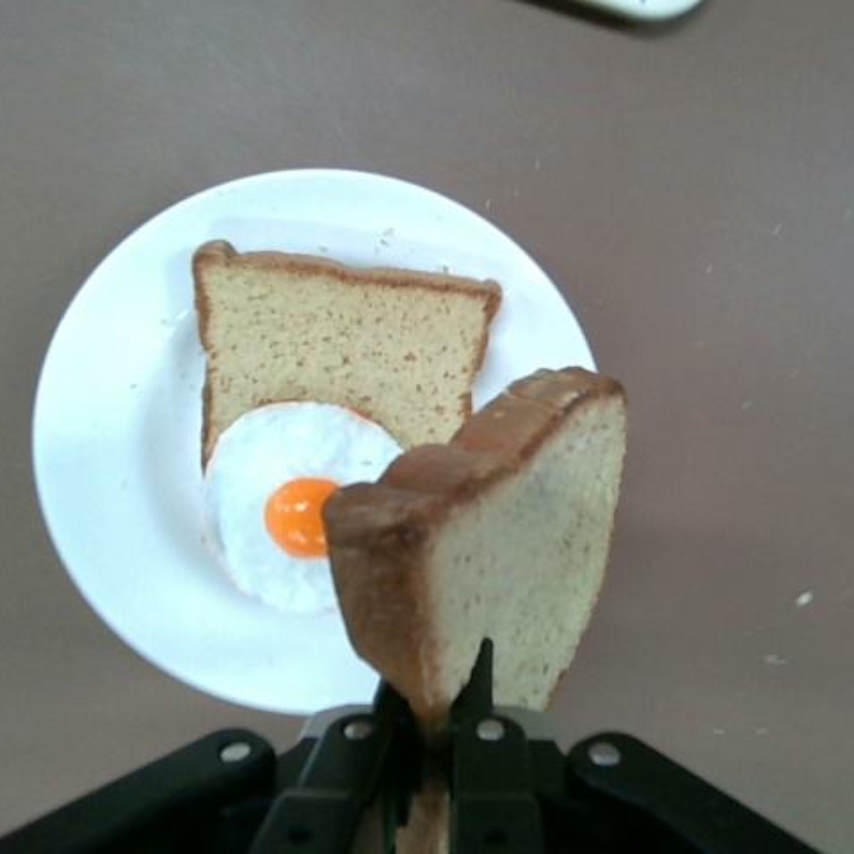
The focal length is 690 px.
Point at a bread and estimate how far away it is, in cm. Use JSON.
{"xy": [385, 342], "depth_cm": 26.8}
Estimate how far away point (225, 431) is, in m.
0.269
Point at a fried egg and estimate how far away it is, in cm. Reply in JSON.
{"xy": [281, 458], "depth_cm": 26.6}
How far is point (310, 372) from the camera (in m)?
0.267
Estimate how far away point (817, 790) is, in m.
0.393
